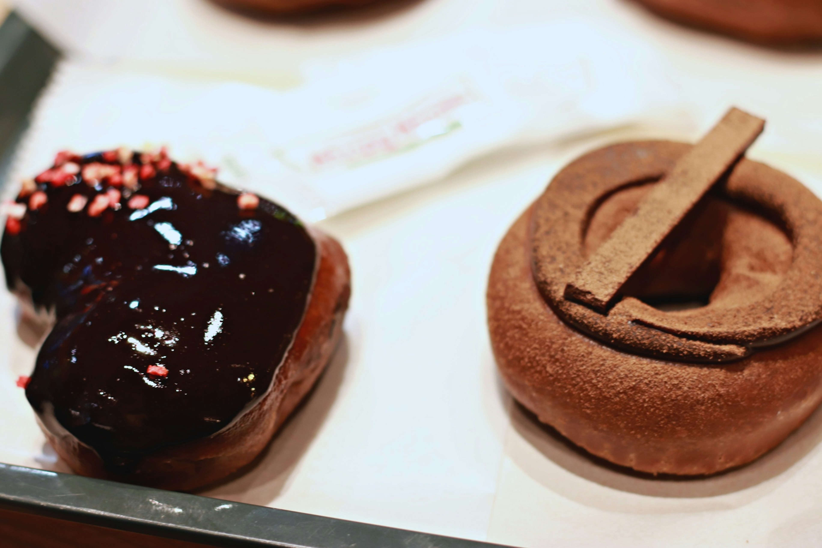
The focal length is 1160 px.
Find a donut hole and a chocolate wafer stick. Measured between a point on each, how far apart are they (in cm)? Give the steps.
Donut hole: at (699, 253), depth ~ 25.1 cm
Chocolate wafer stick: at (663, 209), depth ~ 23.8 cm
Offset across the image ~ 1.4 cm
Depth offset = 25.1 - 23.8 = 1.3 cm
Distance = sqrt(offset across the image**2 + depth offset**2) = sqrt(1.4**2 + 1.3**2) = 1.9 cm
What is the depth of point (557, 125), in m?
0.315
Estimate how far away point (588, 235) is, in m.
0.247
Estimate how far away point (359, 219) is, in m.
0.302
